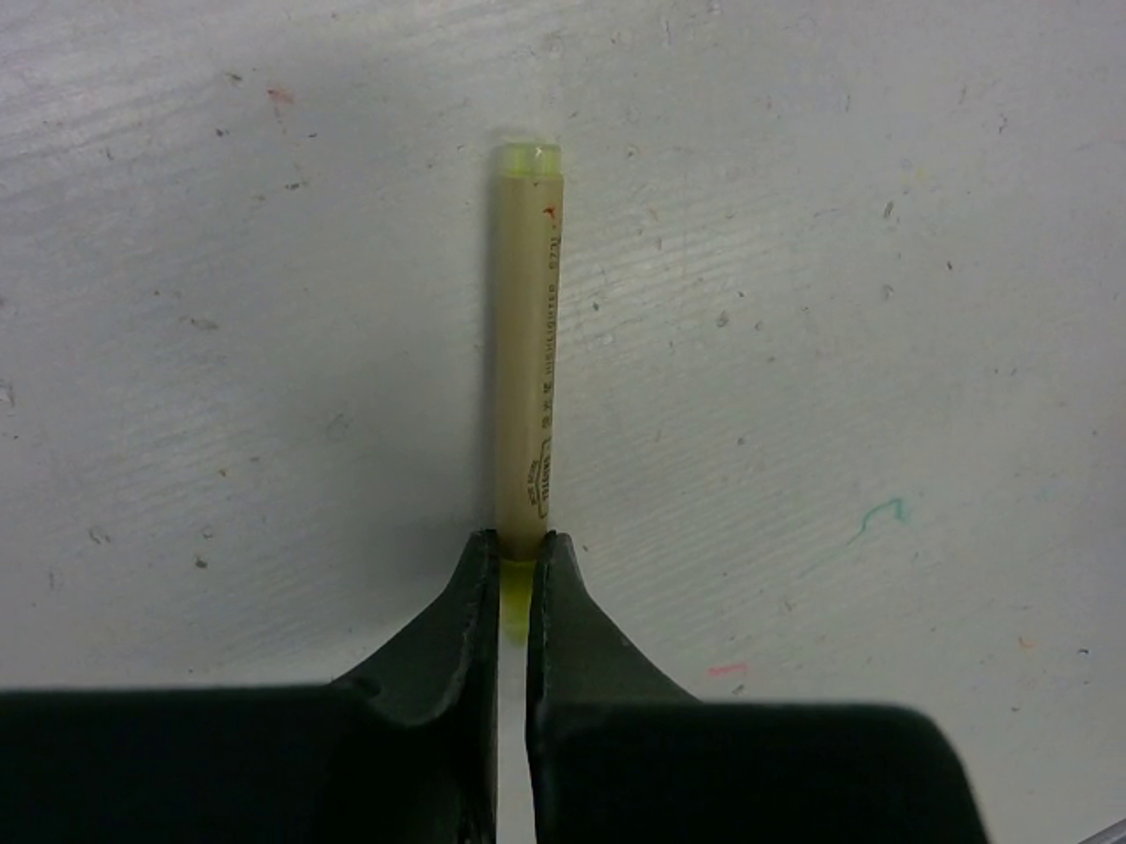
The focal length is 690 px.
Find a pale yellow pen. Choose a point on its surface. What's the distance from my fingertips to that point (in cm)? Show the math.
Where the fingertips would meet: at (536, 541), depth ≈ 14.8 cm
Pale yellow pen: at (530, 192), depth ≈ 11.9 cm
Forward = object depth - fingertip depth = 11.9 - 14.8 = -2.9 cm
Right of the fingertips ≈ 0.1 cm
Down from the fingertips ≈ -6.5 cm
Distance = √(forward² + right² + down²) = √((-2.9)² + 0.1² + (-6.5)²) = 7.1 cm
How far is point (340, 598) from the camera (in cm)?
14.9
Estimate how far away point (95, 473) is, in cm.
12.4
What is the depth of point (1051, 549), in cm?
21.4
